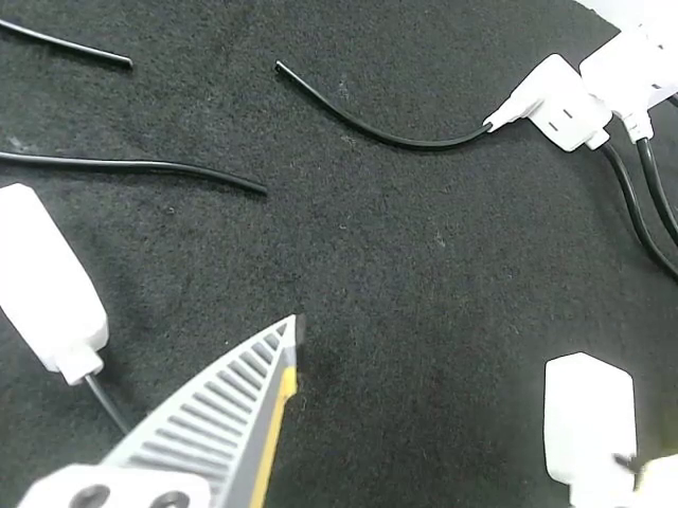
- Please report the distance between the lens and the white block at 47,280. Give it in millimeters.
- 131 millimeters or so.
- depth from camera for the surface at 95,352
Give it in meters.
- Maybe 0.149 meters.
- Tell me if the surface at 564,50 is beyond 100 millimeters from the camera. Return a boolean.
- true
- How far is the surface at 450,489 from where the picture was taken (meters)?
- It's about 0.174 meters away.
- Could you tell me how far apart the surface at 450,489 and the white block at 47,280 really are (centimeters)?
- They're about 15.0 centimeters apart.
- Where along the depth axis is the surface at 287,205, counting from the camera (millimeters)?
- Roughly 197 millimeters from the viewpoint.
